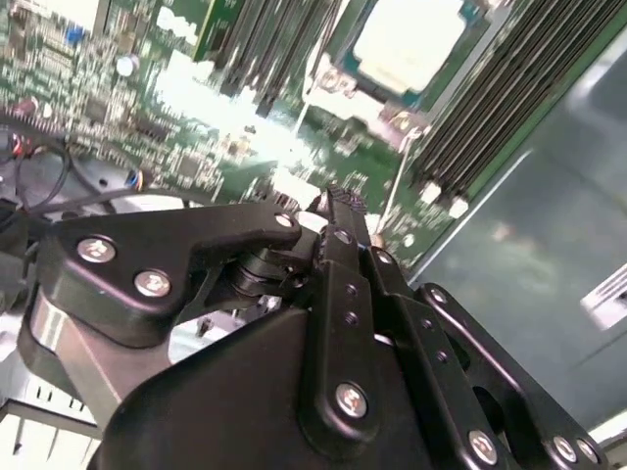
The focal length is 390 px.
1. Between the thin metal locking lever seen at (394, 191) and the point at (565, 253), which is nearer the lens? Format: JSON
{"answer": "point at (565, 253)"}
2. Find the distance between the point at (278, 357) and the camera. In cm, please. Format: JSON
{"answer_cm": 7.2}
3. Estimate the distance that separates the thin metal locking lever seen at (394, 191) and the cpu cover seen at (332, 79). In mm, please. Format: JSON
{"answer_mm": 78}
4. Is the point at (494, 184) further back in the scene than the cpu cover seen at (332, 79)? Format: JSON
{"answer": true}
